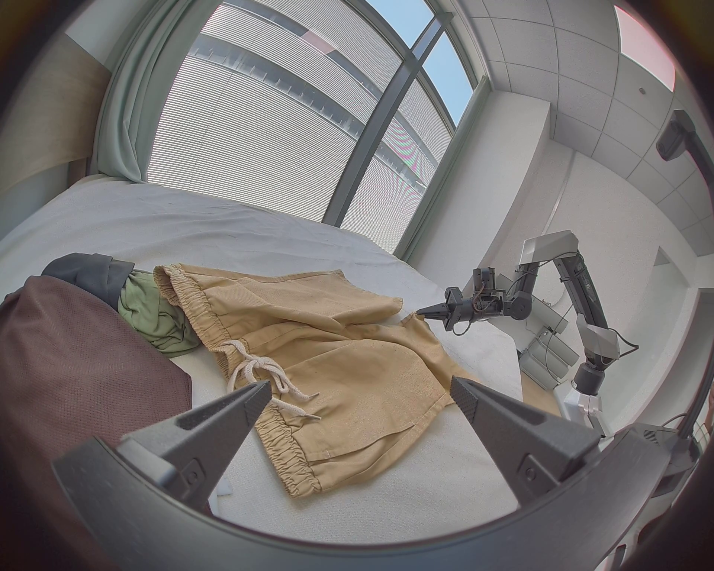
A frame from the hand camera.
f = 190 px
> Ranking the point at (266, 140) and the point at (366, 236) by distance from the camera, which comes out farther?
The point at (366, 236).
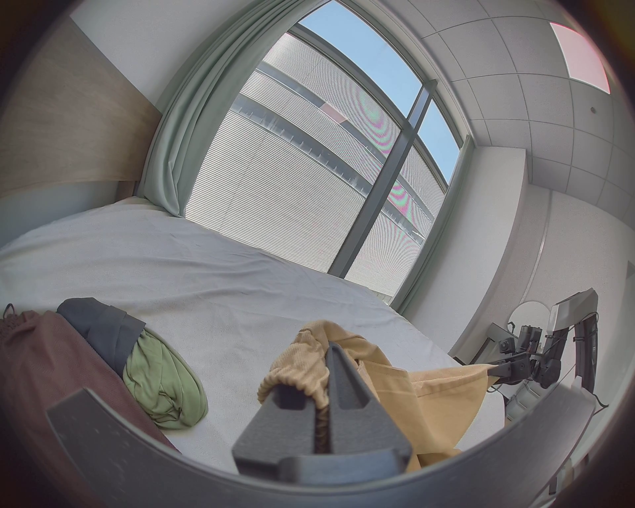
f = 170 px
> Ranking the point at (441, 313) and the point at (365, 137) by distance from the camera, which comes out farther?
The point at (441, 313).
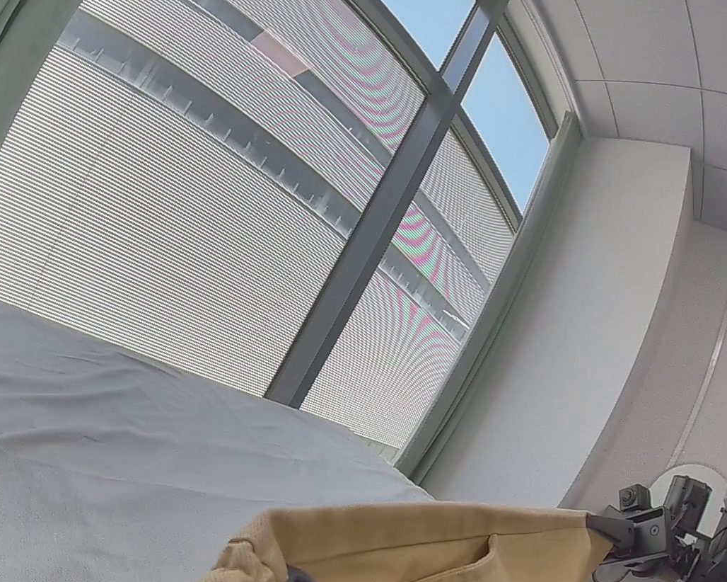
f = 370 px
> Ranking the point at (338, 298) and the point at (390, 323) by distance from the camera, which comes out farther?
The point at (390, 323).
